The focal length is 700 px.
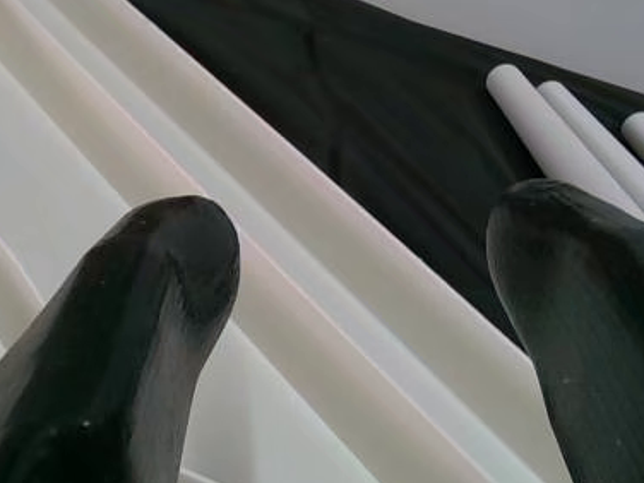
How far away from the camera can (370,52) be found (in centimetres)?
41.4

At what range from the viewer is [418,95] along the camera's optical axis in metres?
0.394

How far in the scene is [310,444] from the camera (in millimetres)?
188

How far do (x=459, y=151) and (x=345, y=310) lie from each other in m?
0.163

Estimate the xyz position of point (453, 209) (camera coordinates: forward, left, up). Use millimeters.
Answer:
(313, -59, 15)

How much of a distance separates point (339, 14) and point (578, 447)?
41.0 cm

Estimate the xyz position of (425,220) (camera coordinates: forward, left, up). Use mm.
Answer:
(296, -44, 9)

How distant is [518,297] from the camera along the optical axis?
0.096 metres

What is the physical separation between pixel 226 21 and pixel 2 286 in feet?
0.828

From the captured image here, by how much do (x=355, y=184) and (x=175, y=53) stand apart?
0.092 metres

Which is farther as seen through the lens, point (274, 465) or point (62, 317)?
point (274, 465)

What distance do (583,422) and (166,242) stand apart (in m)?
0.051

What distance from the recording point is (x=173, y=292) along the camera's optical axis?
0.248ft

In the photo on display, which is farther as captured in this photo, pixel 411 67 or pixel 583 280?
pixel 411 67

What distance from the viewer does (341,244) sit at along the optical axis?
0.240m

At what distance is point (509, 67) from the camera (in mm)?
443

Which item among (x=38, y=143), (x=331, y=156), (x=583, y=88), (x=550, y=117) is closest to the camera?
(x=38, y=143)

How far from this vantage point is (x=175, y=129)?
0.886ft

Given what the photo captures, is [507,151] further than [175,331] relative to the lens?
Yes

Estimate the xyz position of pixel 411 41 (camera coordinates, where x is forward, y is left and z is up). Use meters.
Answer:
(0.458, -0.061, 0.135)

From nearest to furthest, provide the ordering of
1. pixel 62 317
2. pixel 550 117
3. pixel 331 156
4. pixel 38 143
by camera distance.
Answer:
pixel 62 317 < pixel 38 143 < pixel 331 156 < pixel 550 117

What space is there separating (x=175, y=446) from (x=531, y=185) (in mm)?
58

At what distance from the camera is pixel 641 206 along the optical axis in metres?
0.382
